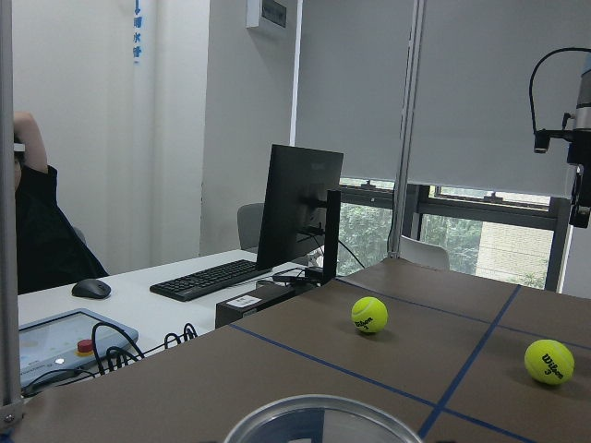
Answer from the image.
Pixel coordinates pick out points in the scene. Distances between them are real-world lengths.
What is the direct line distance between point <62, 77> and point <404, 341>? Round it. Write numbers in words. Seven feet.
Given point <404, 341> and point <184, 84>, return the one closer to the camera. Point <404, 341>.
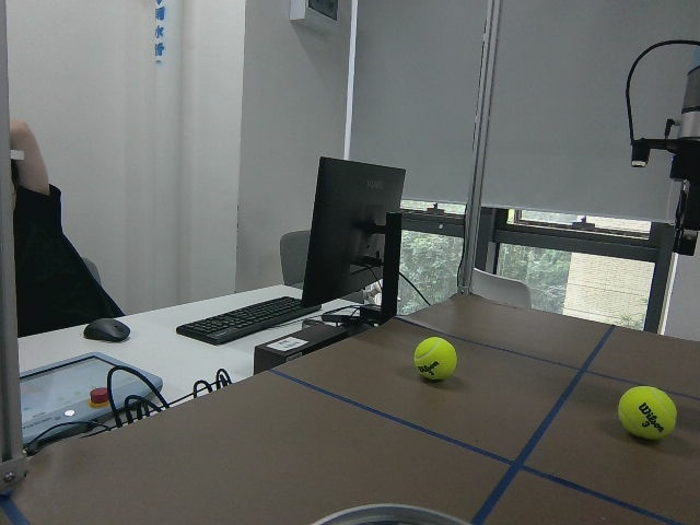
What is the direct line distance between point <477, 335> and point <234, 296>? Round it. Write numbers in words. Three feet.
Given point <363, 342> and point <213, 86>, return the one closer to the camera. Point <363, 342>.
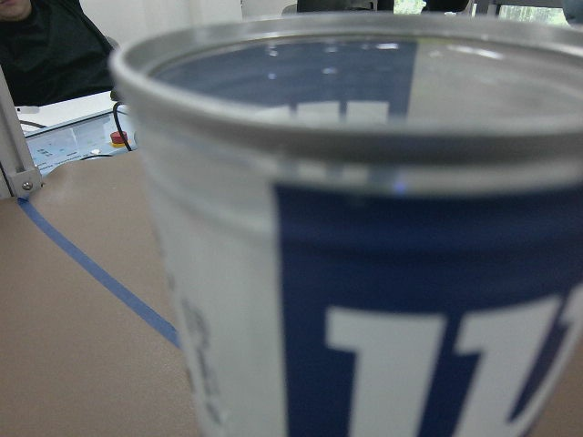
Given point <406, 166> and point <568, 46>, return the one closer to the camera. Point <406, 166>.
